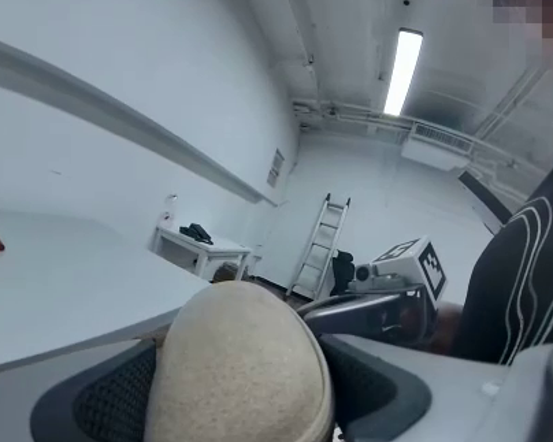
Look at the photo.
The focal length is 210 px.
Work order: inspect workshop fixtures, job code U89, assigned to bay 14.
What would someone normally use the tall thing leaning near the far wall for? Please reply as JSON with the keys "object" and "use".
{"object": "ladder", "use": "climbing up to reach high places"}
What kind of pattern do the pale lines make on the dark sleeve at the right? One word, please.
Stripes
Given 19 feet, is the ladder near column 326, row 245 nearer the camera than that?
Yes.
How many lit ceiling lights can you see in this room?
Just one
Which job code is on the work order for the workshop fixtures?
The job code is U89.
